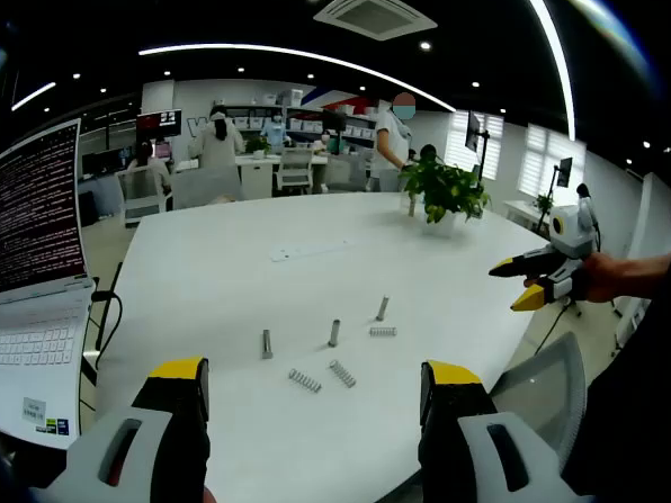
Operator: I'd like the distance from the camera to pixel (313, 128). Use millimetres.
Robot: Approximately 5403 millimetres.
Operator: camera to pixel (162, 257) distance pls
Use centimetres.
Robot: That's 56.8 centimetres.
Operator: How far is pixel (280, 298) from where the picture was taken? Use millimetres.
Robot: The camera is 492 millimetres from pixel (280, 298).
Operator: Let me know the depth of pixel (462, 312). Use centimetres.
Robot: 50.9 centimetres from the camera.
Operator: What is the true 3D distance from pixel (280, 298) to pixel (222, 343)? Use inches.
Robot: Around 6.6 inches, point to point.
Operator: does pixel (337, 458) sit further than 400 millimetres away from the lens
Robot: No.
